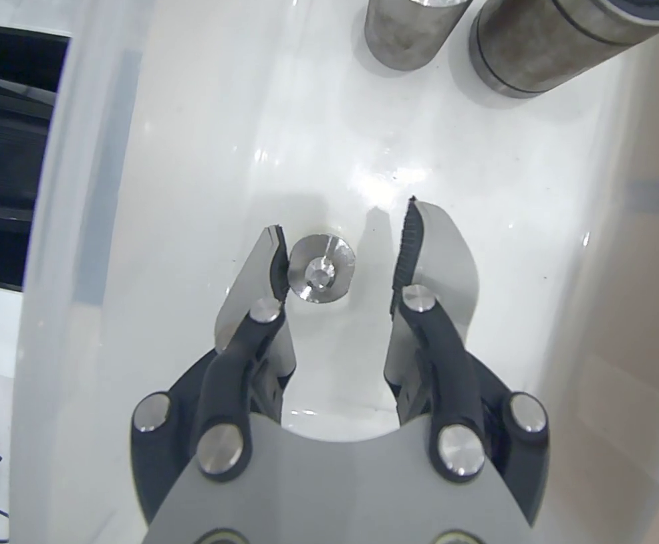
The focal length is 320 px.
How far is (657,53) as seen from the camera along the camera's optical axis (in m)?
0.12

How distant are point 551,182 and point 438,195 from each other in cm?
6.0

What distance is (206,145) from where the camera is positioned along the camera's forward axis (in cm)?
14.6

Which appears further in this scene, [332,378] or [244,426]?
[332,378]

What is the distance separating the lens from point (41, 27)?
0.34 m

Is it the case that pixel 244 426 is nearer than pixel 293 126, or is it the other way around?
pixel 244 426

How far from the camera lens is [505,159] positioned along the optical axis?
0.476 ft

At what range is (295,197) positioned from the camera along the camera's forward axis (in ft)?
0.50

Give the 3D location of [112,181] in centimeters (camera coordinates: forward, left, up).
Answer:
(15.3, 10.4, 4.3)

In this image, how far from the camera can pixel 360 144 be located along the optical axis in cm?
14.6

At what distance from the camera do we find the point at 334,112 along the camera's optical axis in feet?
0.47

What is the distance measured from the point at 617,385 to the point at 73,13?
1.931ft

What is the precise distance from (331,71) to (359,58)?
0.01 m

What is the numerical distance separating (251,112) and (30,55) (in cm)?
48.2

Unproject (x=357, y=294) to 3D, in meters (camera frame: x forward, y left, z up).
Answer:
(0.161, -0.013, -0.011)

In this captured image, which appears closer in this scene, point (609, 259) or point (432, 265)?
point (432, 265)

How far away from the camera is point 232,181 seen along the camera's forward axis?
15.0 cm

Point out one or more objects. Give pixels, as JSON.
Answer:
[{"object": "bin", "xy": [93, 154]}, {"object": "small stud", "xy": [323, 278]}]
